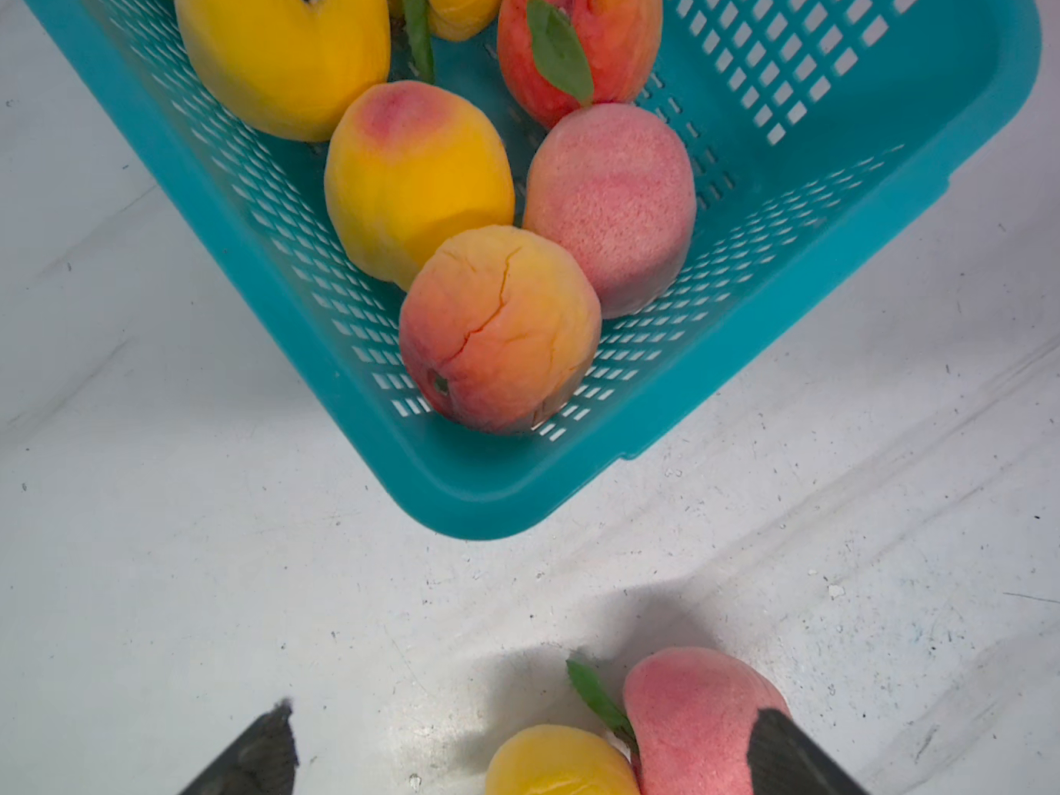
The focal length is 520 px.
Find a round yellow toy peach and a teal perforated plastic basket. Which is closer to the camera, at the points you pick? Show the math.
Round yellow toy peach: at (416, 160), depth ≈ 18.4 cm
Teal perforated plastic basket: at (831, 89), depth ≈ 22.5 cm
Depths: 18.4 < 22.5
Closer to the camera: round yellow toy peach
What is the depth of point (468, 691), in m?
0.254
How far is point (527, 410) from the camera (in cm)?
17.1
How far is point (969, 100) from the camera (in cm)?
17.0
